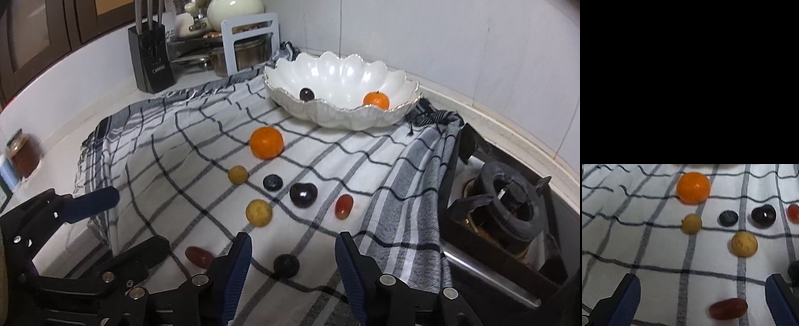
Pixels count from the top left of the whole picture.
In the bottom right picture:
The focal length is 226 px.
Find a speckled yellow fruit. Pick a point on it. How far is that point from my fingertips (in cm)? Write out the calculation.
Where the fingertips would meet: at (701, 277), depth ≈ 13.1 cm
Speckled yellow fruit: at (744, 244), depth ≈ 21.6 cm
Ahead = object depth - fingertip depth = 21.6 - 13.1 = 8.5 cm
Right of the fingertips ≈ 4.1 cm
Down from the fingertips ≈ -0.9 cm
Straight-line distance = √(ahead² + right² + down²) = √(8.5² + 4.1² + (-0.9)²) = 9.5 cm
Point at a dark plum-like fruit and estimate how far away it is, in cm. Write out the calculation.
Position in the image: (763, 215)
Edge pixels: (752, 220), (776, 213)
Span in the image = √((776 - 752)² + (220 - 213)²) = 25 px
Real span ≈ 2.9 cm
Depth = focal length × real span / span in the image = 226 × 2.9 / 25 = 26.2 cm
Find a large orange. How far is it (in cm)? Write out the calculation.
Position in the image: (693, 188)
Edge pixels: (676, 188), (710, 188)
Span in the image = 710 - 676 = 34 px
Real span ≈ 4.4 cm
Depth = focal length × real span / span in the image = 226 × 4.4 / 34 = 29.2 cm
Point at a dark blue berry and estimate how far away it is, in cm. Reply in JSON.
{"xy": [728, 218], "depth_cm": 25.7}
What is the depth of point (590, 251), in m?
0.238
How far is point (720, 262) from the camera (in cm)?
22.4
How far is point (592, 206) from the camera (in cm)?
30.6
